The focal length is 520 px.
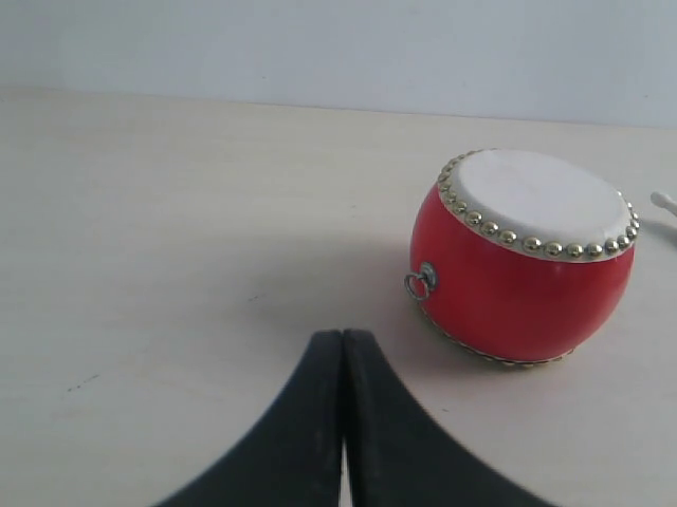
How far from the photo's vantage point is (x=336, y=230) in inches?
17.76

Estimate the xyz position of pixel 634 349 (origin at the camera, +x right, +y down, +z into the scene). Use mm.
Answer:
(209, 84, 369)

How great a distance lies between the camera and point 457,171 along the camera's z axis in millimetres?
334

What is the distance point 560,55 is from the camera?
65.3 cm

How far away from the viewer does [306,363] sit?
0.10m

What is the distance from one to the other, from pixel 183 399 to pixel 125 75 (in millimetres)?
465

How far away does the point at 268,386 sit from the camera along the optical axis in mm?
315

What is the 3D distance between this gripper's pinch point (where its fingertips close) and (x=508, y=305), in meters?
0.21

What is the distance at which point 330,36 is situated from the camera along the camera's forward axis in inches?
24.35

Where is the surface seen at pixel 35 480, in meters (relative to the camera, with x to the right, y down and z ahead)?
(-0.149, 0.124, 0.259)

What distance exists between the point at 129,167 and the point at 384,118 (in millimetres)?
314

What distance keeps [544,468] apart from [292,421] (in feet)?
0.86

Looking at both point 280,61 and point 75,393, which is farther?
point 280,61

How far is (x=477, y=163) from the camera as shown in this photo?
34.5 cm

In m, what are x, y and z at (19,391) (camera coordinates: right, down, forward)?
(-0.180, 0.092, 0.298)

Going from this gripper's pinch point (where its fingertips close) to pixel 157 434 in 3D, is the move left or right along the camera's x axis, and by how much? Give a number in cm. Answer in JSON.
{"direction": "left", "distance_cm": 9.9}

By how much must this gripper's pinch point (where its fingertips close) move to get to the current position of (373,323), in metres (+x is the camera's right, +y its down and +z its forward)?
(0.025, 0.035, 0.245)

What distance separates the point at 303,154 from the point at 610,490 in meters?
0.40

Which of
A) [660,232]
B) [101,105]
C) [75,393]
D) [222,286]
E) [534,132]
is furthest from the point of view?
[534,132]

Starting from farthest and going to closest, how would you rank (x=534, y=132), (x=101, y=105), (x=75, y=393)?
(x=534, y=132) → (x=101, y=105) → (x=75, y=393)

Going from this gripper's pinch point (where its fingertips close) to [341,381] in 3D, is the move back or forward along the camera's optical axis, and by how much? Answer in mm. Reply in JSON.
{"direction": "back", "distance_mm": 26}

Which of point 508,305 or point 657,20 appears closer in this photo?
point 508,305

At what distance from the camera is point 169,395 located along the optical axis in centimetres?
30.4

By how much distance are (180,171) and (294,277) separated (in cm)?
18.7

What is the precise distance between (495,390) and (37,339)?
0.944 ft

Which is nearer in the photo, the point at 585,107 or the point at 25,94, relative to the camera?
the point at 25,94

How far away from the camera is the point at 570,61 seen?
2.161ft
